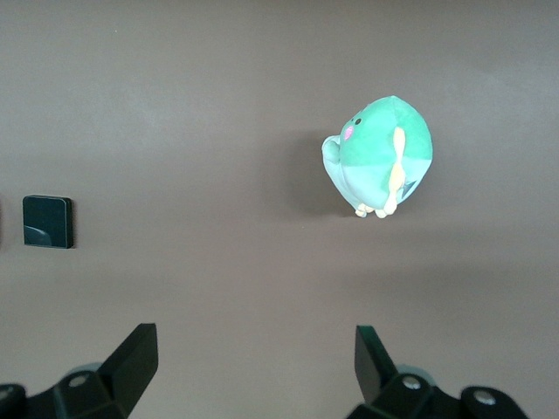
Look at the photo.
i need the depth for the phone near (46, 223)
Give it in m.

Around 0.552 meters.

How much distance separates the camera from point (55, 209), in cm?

Around 54.9 centimeters.

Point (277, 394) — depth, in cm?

Around 59.9 centimeters.

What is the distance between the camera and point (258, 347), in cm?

Around 58.7 centimeters.

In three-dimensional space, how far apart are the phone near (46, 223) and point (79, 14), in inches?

Around 13.2 inches.

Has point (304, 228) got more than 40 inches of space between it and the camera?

No.

